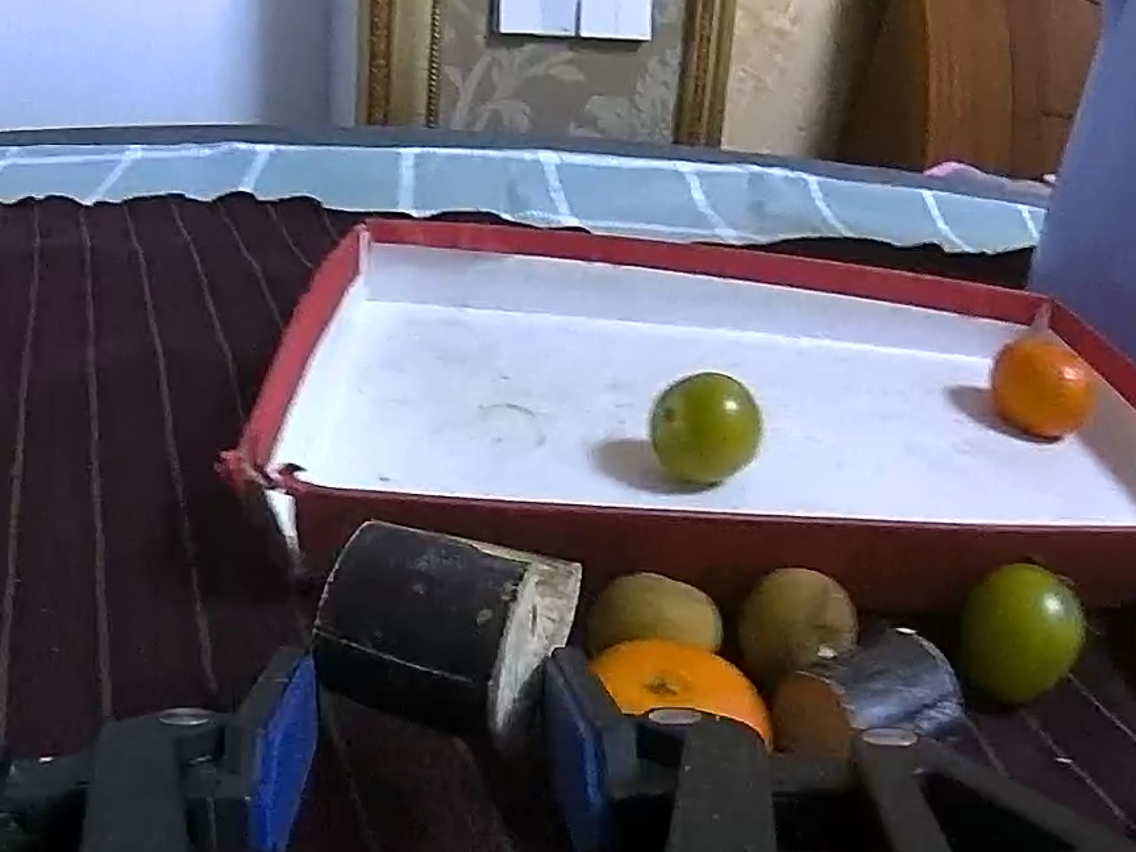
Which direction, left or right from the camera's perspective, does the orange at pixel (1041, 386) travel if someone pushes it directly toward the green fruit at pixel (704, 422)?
Left
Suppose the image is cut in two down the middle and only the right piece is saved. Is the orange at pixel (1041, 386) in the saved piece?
Yes
